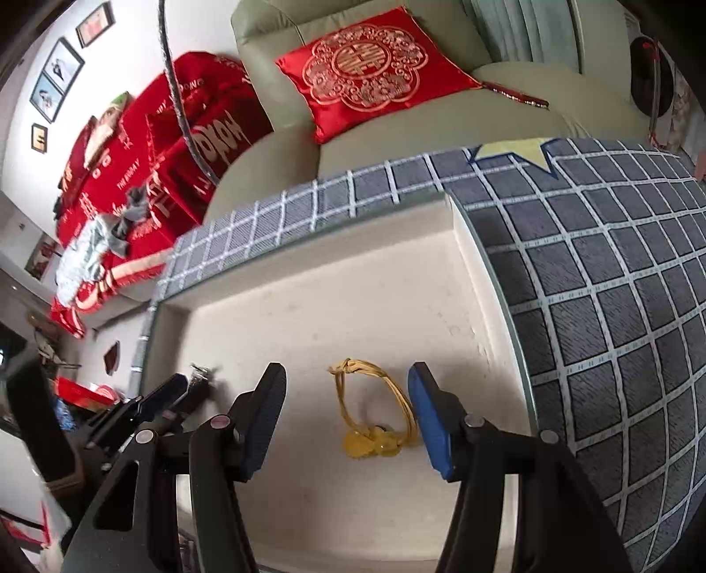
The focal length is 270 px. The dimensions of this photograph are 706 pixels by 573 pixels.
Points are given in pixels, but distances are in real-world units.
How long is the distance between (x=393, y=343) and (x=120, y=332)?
7.404 ft

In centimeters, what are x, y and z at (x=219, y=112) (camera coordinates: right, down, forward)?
(-47.4, -70.8, 75.6)

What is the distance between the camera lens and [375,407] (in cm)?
14.3

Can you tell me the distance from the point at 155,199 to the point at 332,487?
0.836m

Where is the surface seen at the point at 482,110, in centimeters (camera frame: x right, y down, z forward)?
(25.3, -35.4, 36.4)

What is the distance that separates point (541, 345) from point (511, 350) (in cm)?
3.9

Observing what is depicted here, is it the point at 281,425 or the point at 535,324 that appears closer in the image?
the point at 535,324

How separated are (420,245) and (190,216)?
730 millimetres

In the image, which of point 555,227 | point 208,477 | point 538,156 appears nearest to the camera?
point 208,477

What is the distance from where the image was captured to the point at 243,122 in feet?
2.832

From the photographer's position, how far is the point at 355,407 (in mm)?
147

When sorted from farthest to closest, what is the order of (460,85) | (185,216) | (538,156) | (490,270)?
1. (185,216)
2. (460,85)
3. (538,156)
4. (490,270)

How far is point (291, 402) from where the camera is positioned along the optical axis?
6.42 inches

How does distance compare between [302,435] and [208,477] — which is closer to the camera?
[208,477]

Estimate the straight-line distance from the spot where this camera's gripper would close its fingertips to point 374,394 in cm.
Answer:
2.8

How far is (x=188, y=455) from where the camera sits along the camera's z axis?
0.064 m

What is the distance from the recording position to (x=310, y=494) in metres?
0.129

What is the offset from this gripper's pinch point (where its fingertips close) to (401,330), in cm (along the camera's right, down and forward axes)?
(3.2, -1.9, 3.0)

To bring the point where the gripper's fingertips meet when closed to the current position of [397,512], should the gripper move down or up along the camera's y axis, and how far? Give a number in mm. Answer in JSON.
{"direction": "down", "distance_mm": 75}

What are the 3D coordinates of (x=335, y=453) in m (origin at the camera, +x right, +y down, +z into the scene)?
(-0.006, 0.087, 0.137)

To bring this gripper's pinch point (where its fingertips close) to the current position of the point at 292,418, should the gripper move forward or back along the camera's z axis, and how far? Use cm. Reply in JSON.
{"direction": "forward", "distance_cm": 2.8}

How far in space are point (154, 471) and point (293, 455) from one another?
0.107 m

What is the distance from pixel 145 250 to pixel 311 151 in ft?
2.549

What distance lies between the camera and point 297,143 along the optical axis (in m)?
0.562

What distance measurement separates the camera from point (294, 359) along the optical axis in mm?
177

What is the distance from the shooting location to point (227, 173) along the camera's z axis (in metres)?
0.547

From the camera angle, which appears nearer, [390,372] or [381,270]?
[390,372]
